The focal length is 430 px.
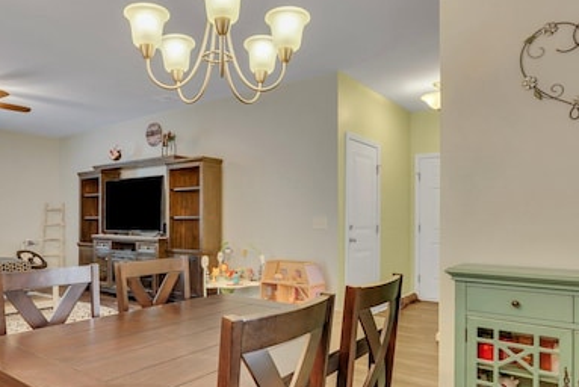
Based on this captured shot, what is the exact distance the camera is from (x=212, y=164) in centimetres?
519

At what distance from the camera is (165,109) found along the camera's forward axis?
5.88 metres

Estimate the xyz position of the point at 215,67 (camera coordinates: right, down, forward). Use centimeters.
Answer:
(-76, -125, 440)

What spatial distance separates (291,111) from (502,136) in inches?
107

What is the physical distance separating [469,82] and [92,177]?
5828mm

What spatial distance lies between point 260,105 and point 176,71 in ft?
9.66

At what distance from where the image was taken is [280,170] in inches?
190

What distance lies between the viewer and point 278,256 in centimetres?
473

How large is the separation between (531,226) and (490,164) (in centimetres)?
36

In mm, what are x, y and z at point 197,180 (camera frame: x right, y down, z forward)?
(-1159, -147, 5270)

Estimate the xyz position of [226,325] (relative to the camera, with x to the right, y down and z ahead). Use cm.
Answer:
(-13, 26, 81)

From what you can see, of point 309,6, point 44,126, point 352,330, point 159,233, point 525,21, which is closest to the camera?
point 352,330

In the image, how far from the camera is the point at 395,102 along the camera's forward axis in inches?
227

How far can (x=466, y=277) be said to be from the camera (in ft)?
6.98

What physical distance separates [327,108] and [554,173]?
2600 millimetres

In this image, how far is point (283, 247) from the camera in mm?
4721

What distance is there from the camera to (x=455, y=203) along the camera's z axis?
2441mm

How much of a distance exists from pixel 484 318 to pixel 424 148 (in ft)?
14.3

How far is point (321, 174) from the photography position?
4.51m

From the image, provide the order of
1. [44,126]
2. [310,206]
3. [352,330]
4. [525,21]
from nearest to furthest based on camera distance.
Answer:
[352,330]
[525,21]
[310,206]
[44,126]

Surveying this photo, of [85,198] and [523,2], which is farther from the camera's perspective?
[85,198]

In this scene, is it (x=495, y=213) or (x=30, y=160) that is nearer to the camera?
(x=495, y=213)

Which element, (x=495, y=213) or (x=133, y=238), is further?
(x=133, y=238)
